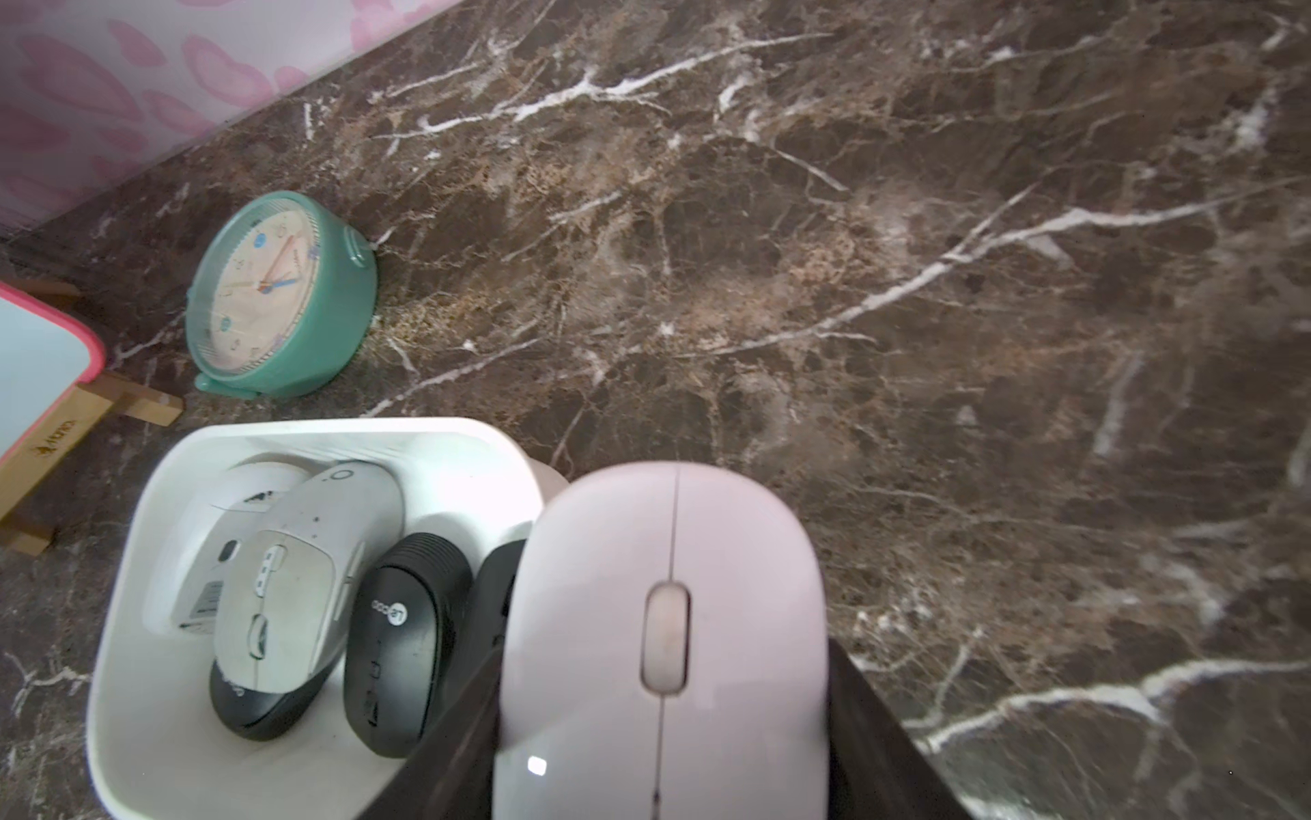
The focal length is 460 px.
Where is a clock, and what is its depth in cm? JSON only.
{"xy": [284, 288], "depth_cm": 28.4}
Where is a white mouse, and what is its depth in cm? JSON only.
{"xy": [666, 667], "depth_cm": 7.4}
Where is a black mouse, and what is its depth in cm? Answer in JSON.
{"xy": [412, 593], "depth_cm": 22.1}
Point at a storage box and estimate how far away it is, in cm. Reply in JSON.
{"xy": [175, 767], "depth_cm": 22.4}
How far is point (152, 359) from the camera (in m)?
0.38
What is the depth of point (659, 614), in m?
0.08
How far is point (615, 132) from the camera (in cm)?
27.9
